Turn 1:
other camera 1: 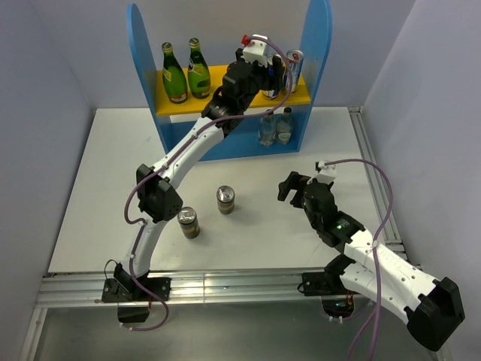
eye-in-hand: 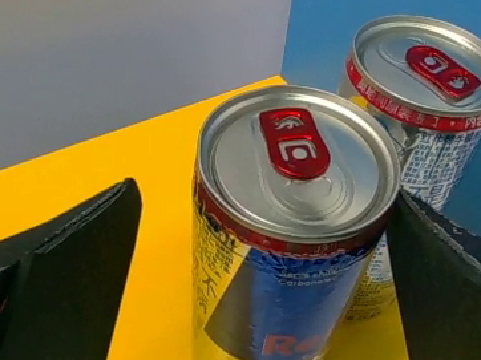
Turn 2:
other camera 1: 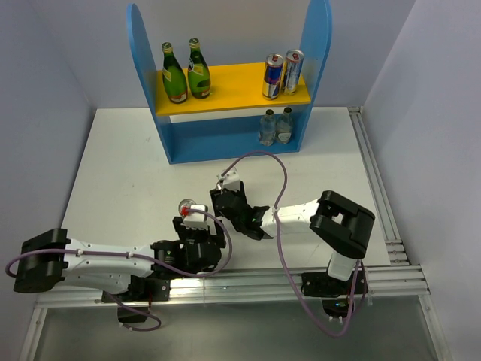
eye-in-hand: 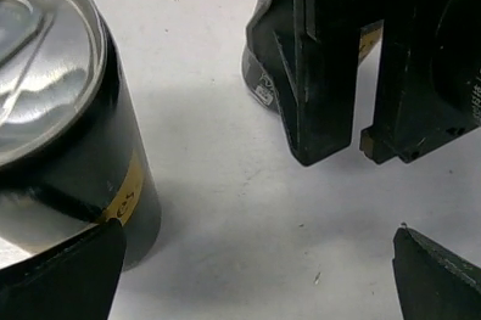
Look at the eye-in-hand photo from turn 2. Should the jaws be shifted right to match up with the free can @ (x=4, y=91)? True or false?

False.

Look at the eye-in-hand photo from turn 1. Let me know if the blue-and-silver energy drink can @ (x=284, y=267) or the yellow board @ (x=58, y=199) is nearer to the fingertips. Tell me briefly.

It's the blue-and-silver energy drink can.

